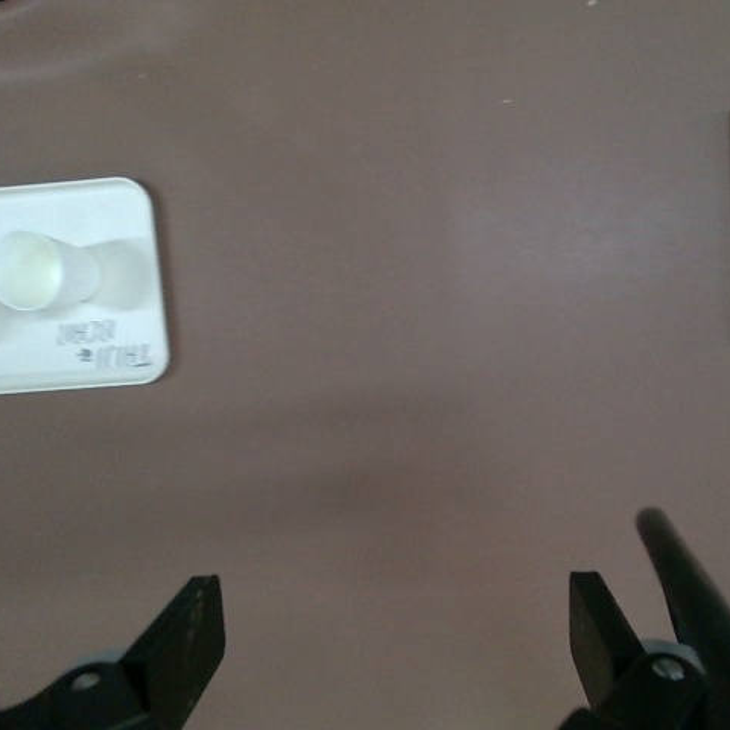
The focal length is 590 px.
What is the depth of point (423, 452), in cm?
64.1
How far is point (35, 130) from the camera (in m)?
0.628
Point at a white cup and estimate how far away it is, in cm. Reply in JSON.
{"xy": [37, 272], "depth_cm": 57.6}
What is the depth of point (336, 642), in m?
0.668
